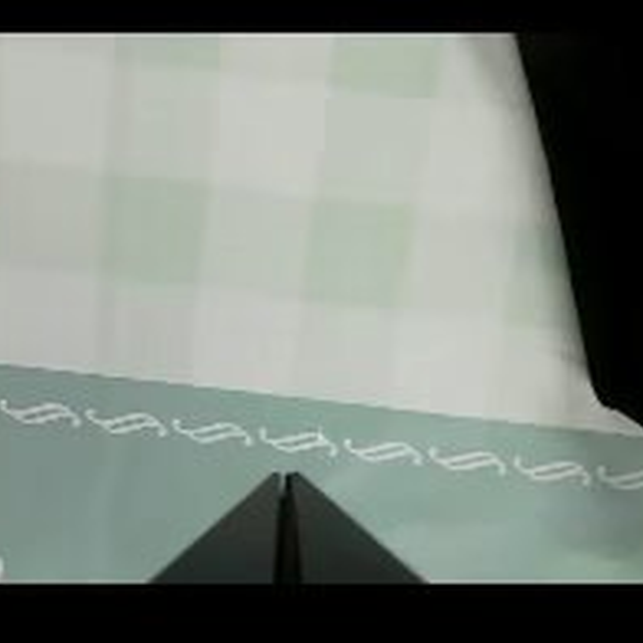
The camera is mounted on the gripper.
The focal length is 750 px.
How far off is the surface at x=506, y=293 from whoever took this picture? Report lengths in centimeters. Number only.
30.3
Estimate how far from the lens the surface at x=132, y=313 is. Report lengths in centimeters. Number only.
29.8
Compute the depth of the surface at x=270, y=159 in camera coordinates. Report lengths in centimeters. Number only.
28.8
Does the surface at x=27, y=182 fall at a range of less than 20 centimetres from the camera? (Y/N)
N
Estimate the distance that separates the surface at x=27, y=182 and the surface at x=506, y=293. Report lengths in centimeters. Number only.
19.2
